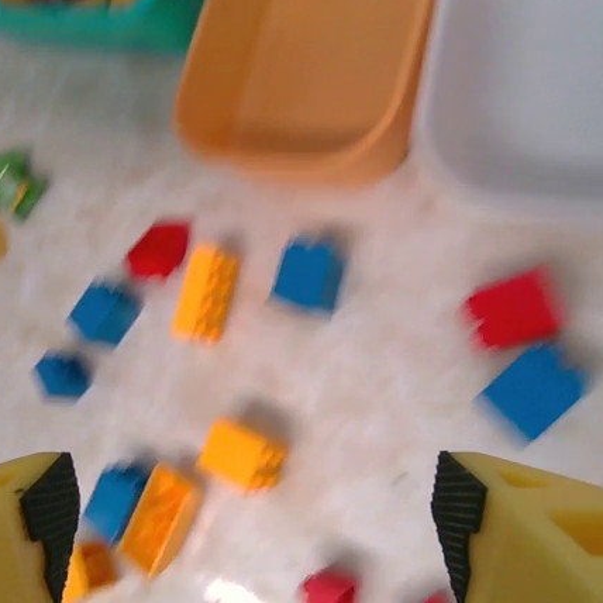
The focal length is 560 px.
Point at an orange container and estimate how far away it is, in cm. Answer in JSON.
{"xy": [302, 75], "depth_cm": 41.5}
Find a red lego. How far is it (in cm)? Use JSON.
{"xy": [514, 310], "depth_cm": 27.8}
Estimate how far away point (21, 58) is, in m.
0.615
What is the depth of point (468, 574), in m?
0.081
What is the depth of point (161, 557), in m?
0.348
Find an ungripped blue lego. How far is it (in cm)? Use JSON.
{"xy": [537, 388], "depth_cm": 26.4}
